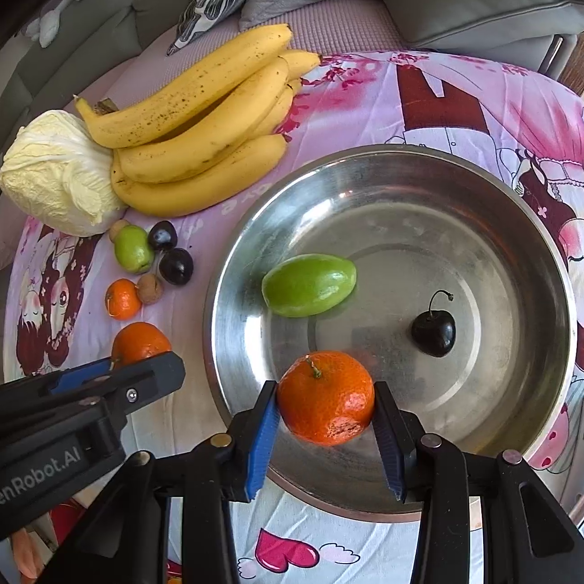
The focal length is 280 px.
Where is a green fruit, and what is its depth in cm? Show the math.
Position in the image: (309, 284)
Edge pixels: (263, 296), (356, 272)
Apparent size = sqrt((356 - 263)**2 + (296 - 272)**2) = 96 px
Physical size ~ 5.9 cm
Distance = focal length * physical size / apparent size = 280 * 5.9 / 96 = 17.2 cm
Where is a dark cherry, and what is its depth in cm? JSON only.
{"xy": [434, 333], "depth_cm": 15.0}
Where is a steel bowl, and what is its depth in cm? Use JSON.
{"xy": [521, 394], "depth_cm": 14.4}
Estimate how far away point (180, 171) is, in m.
0.176
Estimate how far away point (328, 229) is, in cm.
19.1
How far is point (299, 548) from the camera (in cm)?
16.0
